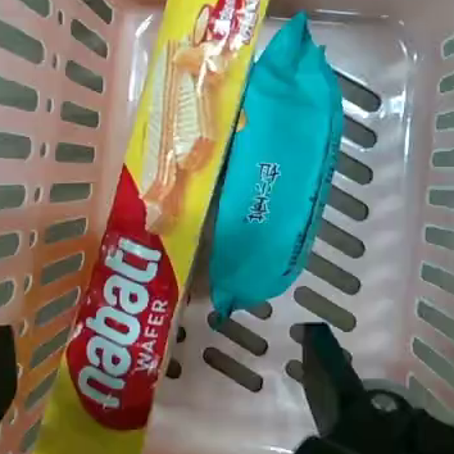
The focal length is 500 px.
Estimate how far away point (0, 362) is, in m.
0.13
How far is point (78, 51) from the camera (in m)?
0.21
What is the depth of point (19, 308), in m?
0.18
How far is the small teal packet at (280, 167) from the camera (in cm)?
20.7
